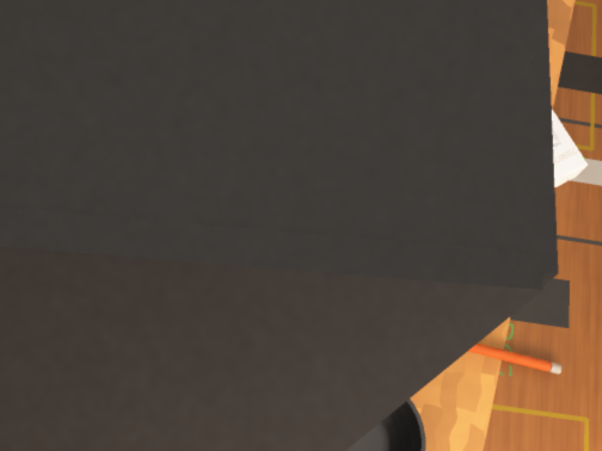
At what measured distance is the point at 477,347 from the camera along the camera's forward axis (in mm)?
796

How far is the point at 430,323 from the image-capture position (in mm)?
242

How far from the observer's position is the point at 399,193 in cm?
21.8

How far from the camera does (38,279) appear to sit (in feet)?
0.73

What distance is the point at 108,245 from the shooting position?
0.674 ft

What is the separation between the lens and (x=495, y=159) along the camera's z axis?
8.79 inches

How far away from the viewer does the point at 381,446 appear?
0.77 metres

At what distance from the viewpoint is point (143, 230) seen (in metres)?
0.21
